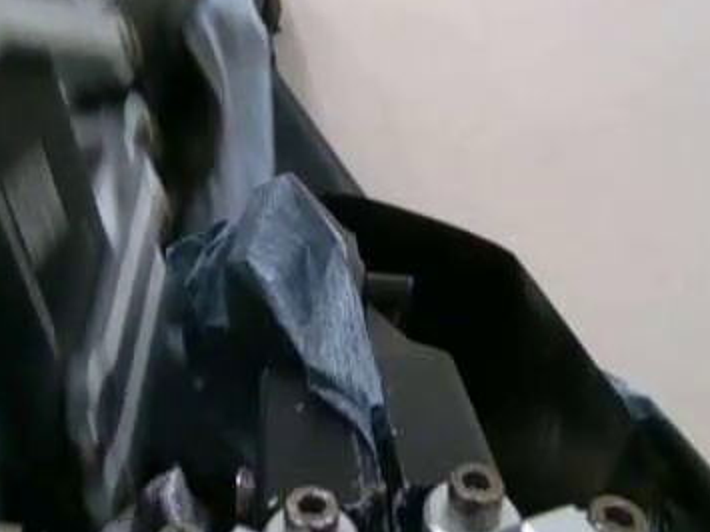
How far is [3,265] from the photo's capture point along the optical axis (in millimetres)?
103

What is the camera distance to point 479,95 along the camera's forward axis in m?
0.433

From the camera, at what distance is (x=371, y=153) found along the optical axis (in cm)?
44.2

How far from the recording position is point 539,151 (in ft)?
1.394

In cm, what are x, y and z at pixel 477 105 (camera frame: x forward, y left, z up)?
(43.2, -7.5, 7.5)

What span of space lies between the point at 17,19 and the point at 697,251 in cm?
39.2

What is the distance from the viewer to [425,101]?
438mm

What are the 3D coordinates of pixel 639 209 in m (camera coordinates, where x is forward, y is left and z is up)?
(0.414, -0.166, 0.024)

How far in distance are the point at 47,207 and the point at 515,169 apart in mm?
350

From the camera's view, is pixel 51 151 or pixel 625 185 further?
pixel 625 185

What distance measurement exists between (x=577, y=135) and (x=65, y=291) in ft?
1.191

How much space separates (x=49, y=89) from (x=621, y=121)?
37.0 cm

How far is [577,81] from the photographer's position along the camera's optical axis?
0.423 metres

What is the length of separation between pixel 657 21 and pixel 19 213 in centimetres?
40.1

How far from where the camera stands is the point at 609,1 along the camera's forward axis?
42.3 cm

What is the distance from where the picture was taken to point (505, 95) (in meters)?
0.430

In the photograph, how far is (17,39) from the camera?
109mm

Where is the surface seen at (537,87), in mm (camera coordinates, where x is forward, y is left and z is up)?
(427, -110, 82)

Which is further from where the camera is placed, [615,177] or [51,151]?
[615,177]

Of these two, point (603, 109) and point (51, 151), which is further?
point (603, 109)

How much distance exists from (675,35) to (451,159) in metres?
0.136
